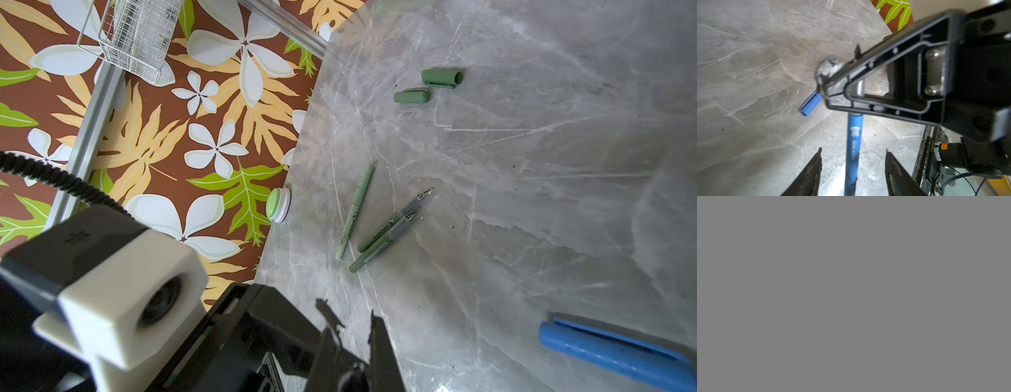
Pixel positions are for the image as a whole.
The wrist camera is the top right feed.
the blue cap at (810, 105) approach depth from the gripper tips (mm): 107
fingers-to-blue pen at (853, 144) vertical offset, gripper frame (mm; positive means down): -24
the blue cap at (810, 105) offset left or right of the gripper (mm; use signs: + is right): -73
